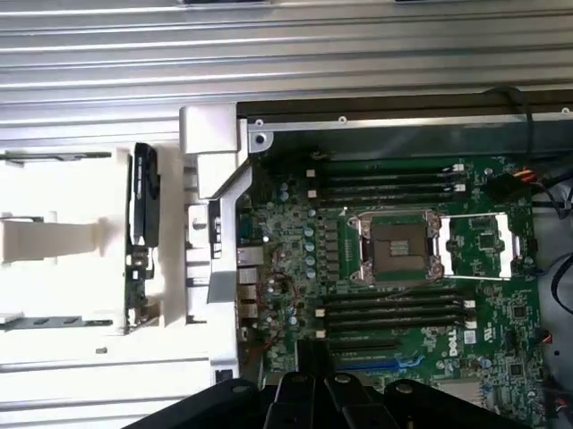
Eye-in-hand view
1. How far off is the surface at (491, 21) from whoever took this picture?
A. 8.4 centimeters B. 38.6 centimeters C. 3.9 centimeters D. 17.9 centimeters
B.
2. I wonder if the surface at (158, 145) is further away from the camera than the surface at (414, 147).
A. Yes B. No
A.
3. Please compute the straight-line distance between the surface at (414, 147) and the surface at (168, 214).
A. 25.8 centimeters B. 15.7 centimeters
A.
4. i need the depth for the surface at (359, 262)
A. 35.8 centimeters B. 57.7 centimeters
A.
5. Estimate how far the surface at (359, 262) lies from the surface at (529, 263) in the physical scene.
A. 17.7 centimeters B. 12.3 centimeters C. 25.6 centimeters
A.
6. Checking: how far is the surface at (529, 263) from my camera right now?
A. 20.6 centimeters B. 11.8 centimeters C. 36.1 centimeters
C.
